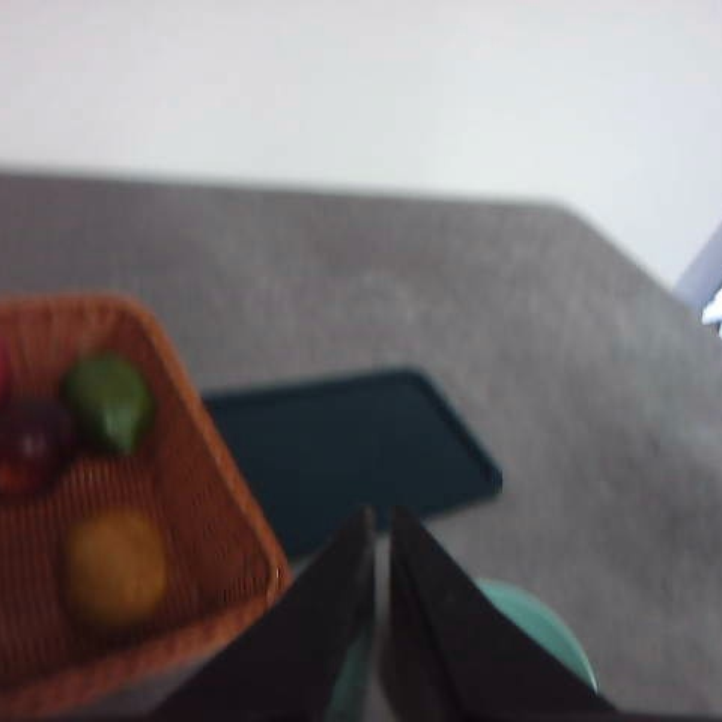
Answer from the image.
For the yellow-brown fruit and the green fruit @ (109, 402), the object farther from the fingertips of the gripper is the green fruit.
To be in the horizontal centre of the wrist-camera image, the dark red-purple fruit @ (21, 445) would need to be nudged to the right.
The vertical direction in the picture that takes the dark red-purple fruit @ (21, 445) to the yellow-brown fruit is down.
